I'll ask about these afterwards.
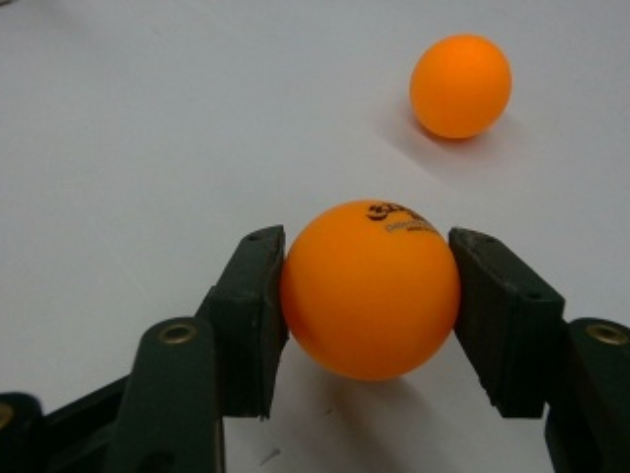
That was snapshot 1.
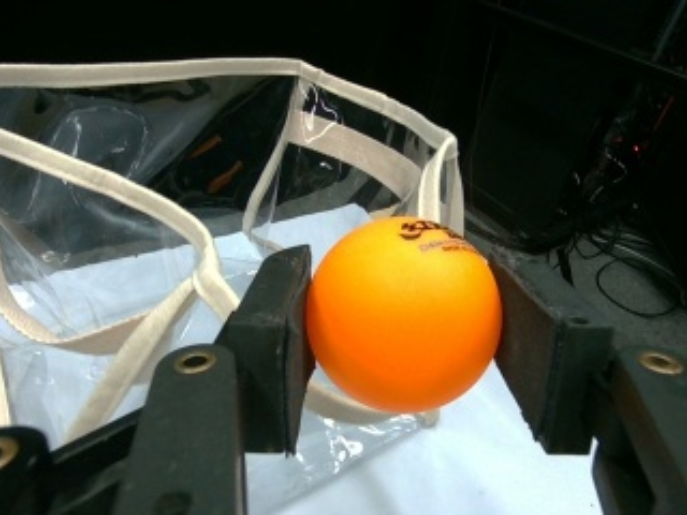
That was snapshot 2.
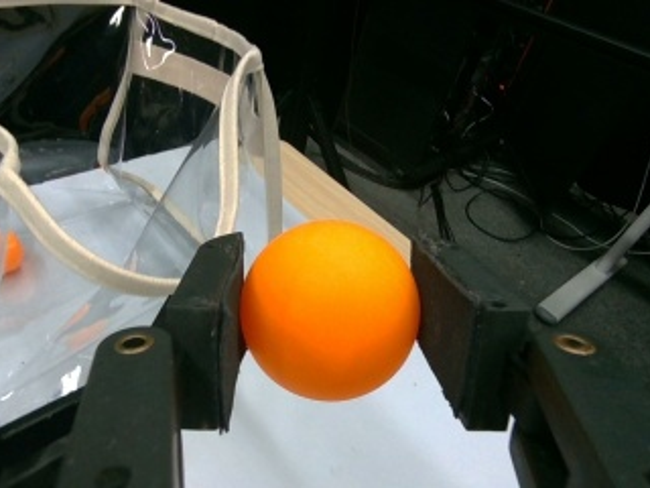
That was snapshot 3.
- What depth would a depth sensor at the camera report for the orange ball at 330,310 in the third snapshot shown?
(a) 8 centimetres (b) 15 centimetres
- a
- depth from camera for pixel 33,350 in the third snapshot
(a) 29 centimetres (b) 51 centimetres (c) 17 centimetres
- a
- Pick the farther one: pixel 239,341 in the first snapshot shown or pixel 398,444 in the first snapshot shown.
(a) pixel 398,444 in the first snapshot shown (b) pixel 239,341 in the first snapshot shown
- a
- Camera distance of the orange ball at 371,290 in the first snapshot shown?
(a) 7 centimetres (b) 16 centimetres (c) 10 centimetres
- a
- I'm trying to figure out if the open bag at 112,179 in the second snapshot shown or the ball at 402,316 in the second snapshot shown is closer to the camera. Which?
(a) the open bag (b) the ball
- b
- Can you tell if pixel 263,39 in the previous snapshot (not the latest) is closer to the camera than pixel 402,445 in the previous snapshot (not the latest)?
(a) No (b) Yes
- a
